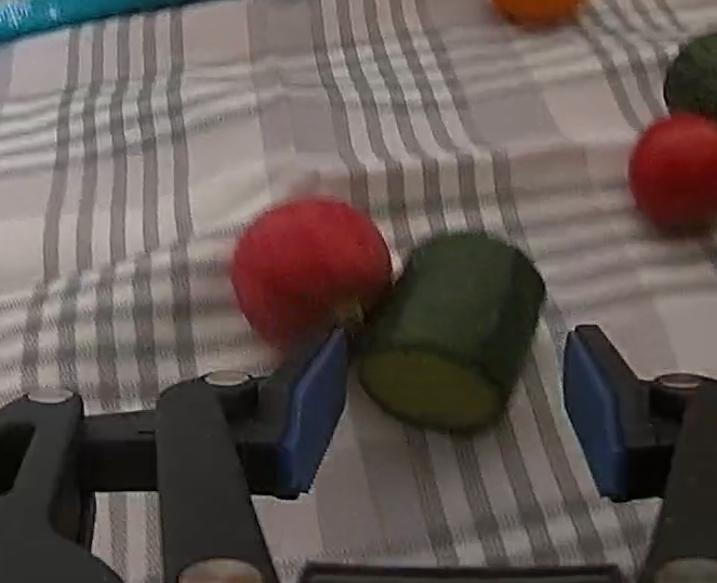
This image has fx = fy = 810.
Operator: How far is the surface at [442, 434] from where the picture was taken? (Unit: millimeters) Return JSON.
Robot: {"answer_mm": 197}
Operator: How far is the surface at [505, 323] from where the picture was taken? (Unit: millimeters) Return JSON.
Robot: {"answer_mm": 180}
Operator: How far is the surface at [90, 97] from where the picture was taken? (Unit: millimeters) Return JSON.
Robot: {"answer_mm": 278}
Operator: How far is the surface at [574, 249] from where the picture was taken? (Unit: millimeters) Return JSON.
Robot: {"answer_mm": 226}
Operator: How far is the surface at [640, 260] from where the picture was taken? (Unit: millimeters) Return JSON.
Robot: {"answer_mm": 222}
Operator: How far is the surface at [74, 316] from where the picture was taken? (Unit: millimeters) Return JSON.
Robot: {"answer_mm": 216}
Operator: What's the distance between the surface at [291, 327] and the surface at [505, 323]? (Unit: millimeters) Return JSON.
Robot: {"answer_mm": 52}
